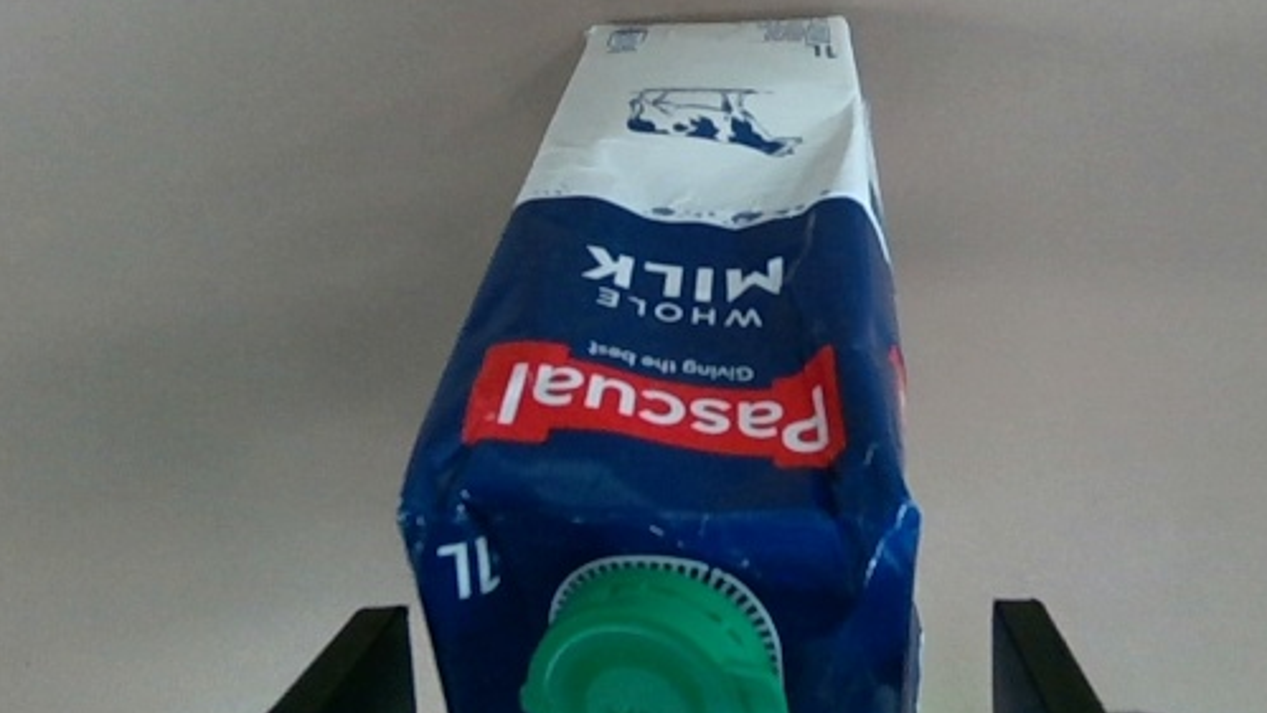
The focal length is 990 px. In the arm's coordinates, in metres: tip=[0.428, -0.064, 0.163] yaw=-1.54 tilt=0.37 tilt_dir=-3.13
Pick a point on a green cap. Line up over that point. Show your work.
Green cap: at (651, 699)
Spot straight below the gripper: (703, 617)
Error right in the picture ≈ -0.003 m
Error up in the picture ≈ 0.026 m (as if seen from straight overhead; perspective puts the point's pixel below the landing spot)
Picture right, in the arm's axes = (cos(yaw), sin(yaw)) = (cos(-1.54), sin(-1.54)) = (0.031, -1.000)
Picture up, in the arm's axes = (-sin(yaw), cos(yaw)) = (1.000, 0.031)
Move = error right × picture right + error up × picture up = -0.003 × (0.031, -1.000) + 0.026 × (1.000, 0.031) = (0.026, 0.004) m
Goal = tip + move = (0.428, -0.064) + (0.026, 0.004) = (0.454, -0.060) m
Distance to move = √(0.026² + 0.004²) = 0.026 m
Lined up to begin with (within 0.02 m)? 0.026 ≥ 0.02, so no
